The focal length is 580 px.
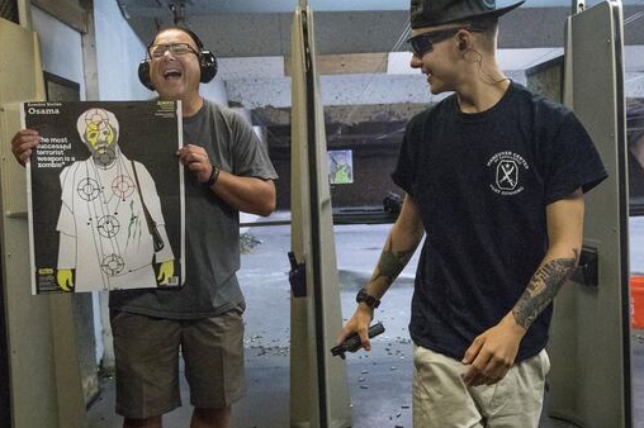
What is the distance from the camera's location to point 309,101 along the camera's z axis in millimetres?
1736

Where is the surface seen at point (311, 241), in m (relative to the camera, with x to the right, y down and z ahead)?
(-0.03, 0.08, 1.72)

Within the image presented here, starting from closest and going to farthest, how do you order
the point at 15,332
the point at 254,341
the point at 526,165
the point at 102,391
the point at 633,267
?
1. the point at 526,165
2. the point at 15,332
3. the point at 102,391
4. the point at 254,341
5. the point at 633,267

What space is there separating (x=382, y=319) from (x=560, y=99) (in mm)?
2169

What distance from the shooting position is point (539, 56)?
19.7 ft

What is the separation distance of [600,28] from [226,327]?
1640mm

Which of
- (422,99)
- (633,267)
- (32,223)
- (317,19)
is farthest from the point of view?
(422,99)

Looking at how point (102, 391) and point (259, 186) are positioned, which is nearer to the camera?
point (259, 186)

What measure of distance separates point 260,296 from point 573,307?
3.06m

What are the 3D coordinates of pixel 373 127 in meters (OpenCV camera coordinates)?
(0.73, -1.24, 8.26)

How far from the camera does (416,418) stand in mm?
1234

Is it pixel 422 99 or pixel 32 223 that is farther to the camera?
pixel 422 99

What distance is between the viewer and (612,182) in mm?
2056

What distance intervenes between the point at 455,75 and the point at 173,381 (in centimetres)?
109

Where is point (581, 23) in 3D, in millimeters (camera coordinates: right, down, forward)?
(970, -715, 2180)

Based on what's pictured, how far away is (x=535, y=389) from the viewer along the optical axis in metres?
1.17

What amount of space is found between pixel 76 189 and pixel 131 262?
0.77ft

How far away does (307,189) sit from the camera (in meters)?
1.75

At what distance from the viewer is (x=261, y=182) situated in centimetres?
155

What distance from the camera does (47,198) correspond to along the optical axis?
1.45 m

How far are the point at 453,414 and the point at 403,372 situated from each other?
2.00 m

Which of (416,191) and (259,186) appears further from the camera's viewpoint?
(259,186)

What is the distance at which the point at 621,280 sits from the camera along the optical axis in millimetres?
2079
